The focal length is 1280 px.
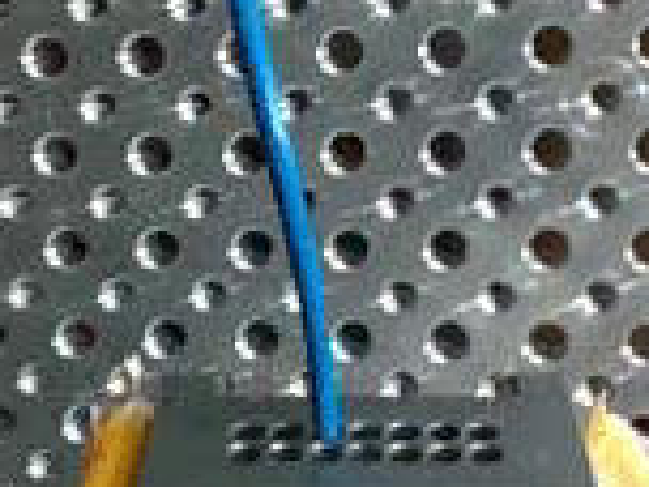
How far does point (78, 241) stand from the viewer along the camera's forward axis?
274mm

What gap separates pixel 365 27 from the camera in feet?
0.82

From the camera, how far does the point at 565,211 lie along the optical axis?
9.96 inches

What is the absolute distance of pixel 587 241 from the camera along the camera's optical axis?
0.25 metres

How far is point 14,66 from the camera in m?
0.26

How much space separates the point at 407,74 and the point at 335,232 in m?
0.04

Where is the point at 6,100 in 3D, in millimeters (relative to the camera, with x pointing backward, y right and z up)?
(-268, -66, 29)

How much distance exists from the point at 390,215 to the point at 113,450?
0.14m

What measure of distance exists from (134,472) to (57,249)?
0.508 ft

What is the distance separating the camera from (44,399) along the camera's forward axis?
0.925 feet

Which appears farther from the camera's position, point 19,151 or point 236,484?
point 19,151

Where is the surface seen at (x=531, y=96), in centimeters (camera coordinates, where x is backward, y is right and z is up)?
(-24.8, 4.0, 2.8)

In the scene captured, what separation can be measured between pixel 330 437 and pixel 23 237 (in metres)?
0.17

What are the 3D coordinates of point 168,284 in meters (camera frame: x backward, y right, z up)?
(-0.270, -0.033, -0.009)

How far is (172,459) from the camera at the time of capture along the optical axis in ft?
0.39

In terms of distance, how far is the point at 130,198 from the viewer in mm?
266

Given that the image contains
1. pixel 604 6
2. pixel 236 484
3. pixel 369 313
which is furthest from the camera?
pixel 369 313

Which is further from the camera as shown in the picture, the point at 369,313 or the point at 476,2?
the point at 369,313

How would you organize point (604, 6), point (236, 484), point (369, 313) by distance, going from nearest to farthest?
point (236, 484)
point (604, 6)
point (369, 313)

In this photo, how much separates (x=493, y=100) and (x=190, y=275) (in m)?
0.07

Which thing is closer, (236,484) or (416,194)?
(236,484)

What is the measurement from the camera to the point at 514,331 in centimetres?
26.1

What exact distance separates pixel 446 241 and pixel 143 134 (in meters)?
0.07
